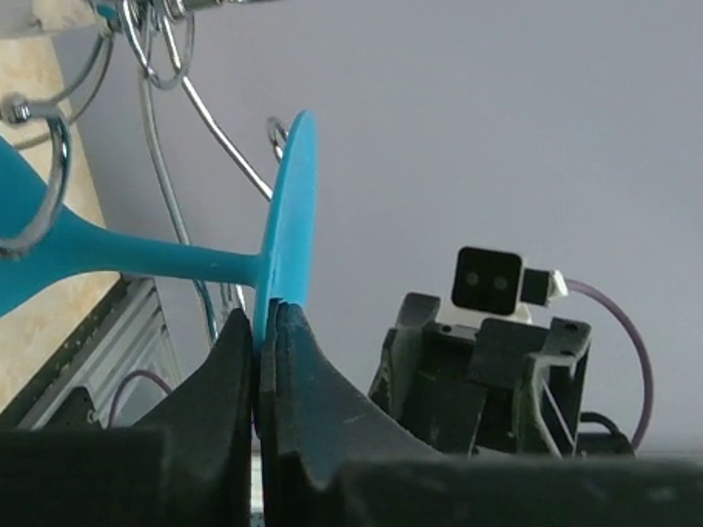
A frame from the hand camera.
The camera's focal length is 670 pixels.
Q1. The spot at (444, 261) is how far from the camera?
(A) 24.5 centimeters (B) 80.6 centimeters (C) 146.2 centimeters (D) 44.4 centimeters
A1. B

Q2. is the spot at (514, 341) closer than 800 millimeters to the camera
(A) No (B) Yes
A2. B

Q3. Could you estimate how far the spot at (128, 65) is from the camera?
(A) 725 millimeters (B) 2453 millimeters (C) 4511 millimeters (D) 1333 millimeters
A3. A

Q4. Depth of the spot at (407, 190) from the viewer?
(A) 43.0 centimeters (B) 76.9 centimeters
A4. B

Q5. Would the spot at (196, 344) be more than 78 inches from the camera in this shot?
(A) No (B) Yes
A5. A

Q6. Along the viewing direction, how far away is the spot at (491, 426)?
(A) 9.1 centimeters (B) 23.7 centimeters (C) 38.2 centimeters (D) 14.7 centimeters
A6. C

